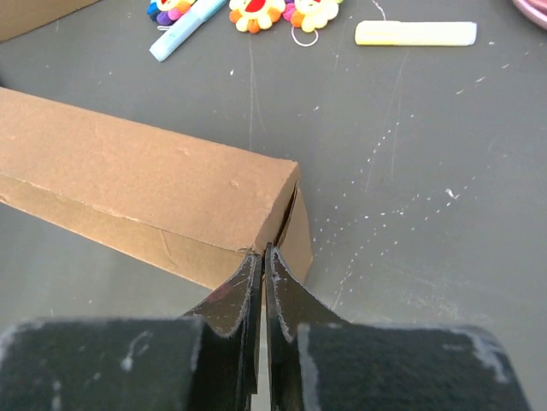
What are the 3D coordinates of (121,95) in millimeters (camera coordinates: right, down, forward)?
(-193, -143, 422)

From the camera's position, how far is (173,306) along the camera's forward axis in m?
0.353

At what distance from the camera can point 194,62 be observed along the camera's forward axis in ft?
1.341

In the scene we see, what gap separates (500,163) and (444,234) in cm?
8.6

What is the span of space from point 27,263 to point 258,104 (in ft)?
1.103

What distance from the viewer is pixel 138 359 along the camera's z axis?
0.031m

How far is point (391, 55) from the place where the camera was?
14.08 inches

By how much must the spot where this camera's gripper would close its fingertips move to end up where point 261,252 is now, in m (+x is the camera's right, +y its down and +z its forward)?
(-0.002, 0.000, 0.005)

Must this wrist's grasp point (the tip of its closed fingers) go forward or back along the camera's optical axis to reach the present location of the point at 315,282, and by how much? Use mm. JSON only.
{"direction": "forward", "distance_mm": 179}

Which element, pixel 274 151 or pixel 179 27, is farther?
pixel 179 27

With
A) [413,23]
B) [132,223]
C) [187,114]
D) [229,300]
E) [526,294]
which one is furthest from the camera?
[187,114]

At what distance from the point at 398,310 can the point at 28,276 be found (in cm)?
41.9

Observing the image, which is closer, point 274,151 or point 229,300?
point 229,300

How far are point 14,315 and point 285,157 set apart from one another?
36.7 cm

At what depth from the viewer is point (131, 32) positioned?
0.440m

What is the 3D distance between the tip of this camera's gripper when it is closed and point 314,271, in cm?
19.0

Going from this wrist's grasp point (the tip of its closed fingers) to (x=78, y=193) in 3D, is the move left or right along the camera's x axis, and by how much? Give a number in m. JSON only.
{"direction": "left", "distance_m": 0.095}

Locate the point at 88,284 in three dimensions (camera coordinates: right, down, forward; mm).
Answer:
(-211, 87, 379)

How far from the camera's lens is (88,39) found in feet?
1.485

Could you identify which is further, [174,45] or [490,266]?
[174,45]

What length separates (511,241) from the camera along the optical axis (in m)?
0.299

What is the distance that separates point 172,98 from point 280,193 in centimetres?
30.4

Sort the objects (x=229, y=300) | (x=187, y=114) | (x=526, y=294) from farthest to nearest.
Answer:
(x=187, y=114) > (x=526, y=294) > (x=229, y=300)

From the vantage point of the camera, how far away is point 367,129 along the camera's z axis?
13.66 inches

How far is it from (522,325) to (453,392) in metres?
0.334

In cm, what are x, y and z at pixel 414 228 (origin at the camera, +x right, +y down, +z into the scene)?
(13.5, 1.9, 31.8)

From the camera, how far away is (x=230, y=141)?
1.237 feet
